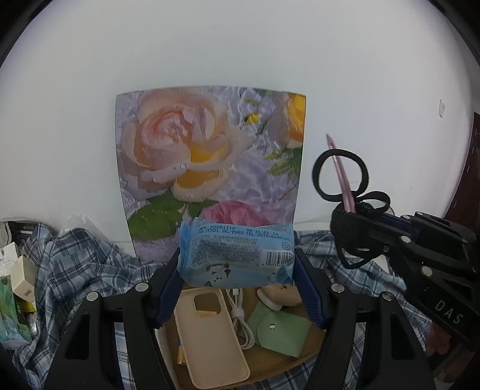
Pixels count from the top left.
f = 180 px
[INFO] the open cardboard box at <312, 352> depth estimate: 183 millimetres.
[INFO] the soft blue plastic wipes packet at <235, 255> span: 63 millimetres.
